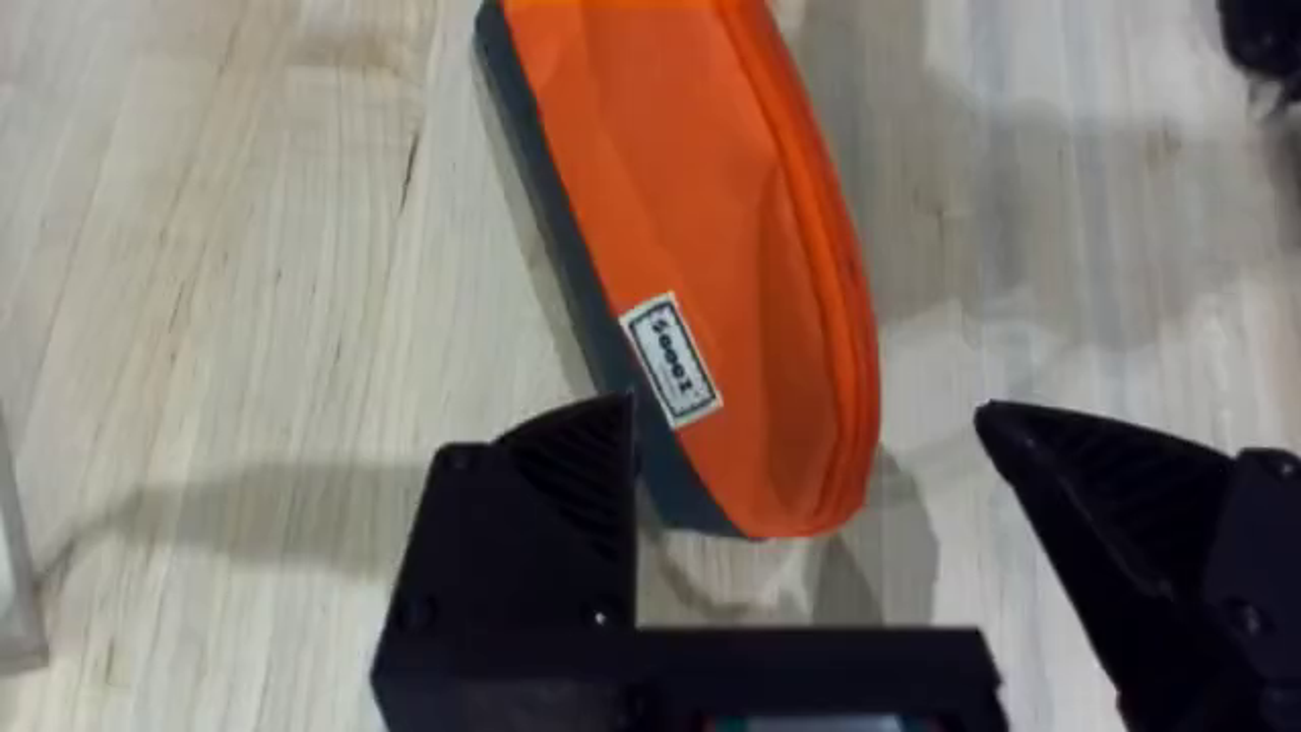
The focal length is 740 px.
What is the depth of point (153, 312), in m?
0.23
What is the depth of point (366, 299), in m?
0.25
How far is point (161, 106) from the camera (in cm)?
24.7
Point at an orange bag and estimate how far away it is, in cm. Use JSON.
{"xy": [679, 175], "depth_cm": 20.6}
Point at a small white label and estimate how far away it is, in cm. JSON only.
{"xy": [661, 338], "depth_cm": 21.8}
